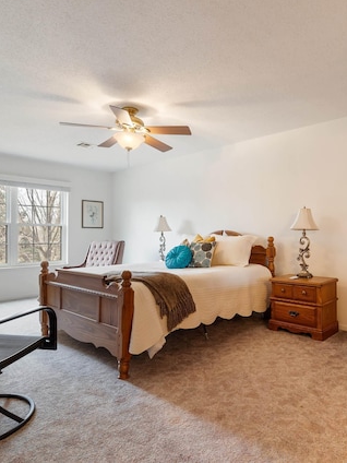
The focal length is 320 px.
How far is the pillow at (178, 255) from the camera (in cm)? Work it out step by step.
Edges: (164, 256), (192, 256)
Real size: about 34.4 cm
Apparent size = 192 - 164 = 28 px
Depth = focal length * real size / apparent size = 320 * 34.4 / 28 = 393.1 cm
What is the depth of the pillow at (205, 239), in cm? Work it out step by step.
Edges: (193, 238), (216, 238)
Real size: about 31.0 cm
Apparent size = 216 - 193 = 23 px
Depth = focal length * real size / apparent size = 320 * 31.0 / 23 = 431.3 cm
